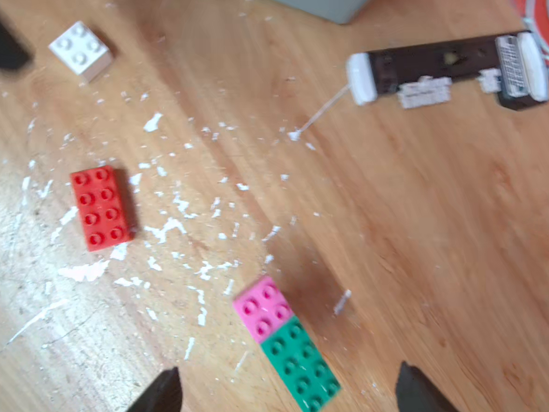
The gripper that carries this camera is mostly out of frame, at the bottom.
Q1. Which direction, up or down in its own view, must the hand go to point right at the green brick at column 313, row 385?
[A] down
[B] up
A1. [A]

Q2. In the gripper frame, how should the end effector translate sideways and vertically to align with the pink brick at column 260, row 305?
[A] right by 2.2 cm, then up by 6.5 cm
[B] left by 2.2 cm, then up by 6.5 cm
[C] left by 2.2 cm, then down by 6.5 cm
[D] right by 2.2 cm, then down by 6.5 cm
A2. [C]

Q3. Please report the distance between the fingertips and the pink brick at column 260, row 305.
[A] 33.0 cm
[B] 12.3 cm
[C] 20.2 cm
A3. [B]

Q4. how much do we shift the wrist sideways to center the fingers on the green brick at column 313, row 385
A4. right by 1.5 cm

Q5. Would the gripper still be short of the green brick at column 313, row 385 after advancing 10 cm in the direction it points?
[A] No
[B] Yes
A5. [A]

